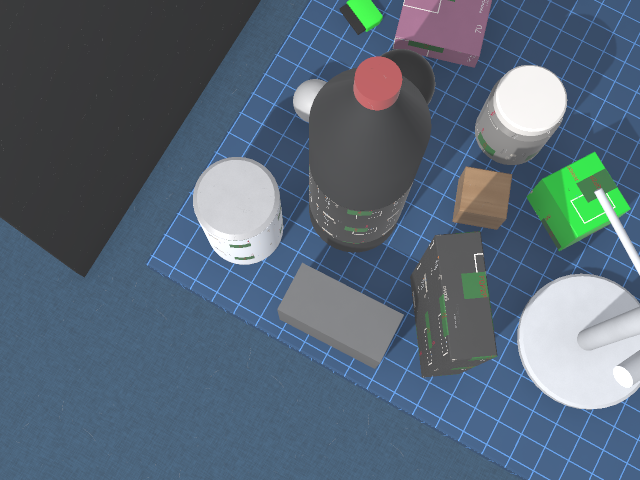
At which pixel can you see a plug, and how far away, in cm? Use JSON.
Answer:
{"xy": [361, 15], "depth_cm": 88.6}

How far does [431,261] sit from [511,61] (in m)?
0.296

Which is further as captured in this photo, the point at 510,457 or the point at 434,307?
the point at 510,457

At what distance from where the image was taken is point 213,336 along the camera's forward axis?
1.671 metres

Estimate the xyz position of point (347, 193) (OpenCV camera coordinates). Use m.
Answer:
(0.021, -0.035, 0.650)

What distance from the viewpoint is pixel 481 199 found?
0.807 m

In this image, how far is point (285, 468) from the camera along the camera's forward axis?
1616mm

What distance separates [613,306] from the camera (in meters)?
0.816

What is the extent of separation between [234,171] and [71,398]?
104.6 cm

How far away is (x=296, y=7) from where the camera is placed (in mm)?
1830

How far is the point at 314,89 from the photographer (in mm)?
831

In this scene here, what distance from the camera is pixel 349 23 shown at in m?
0.890

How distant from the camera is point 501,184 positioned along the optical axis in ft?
2.658

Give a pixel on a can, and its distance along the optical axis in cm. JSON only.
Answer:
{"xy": [239, 209], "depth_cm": 73.4}

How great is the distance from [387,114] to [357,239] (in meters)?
0.232

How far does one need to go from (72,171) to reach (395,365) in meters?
0.770

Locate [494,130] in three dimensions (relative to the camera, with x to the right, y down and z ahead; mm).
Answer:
(161, -101, 801)

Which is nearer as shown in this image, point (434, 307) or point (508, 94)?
point (434, 307)

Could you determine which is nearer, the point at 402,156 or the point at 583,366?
the point at 402,156
